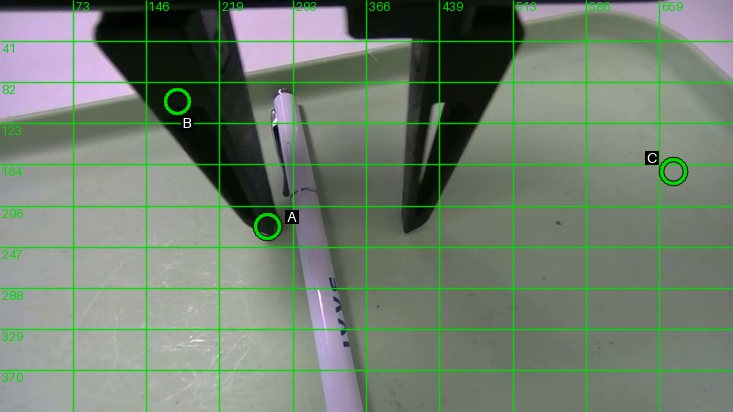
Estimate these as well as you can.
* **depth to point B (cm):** 7.1
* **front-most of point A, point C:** point A
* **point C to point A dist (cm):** 14.6
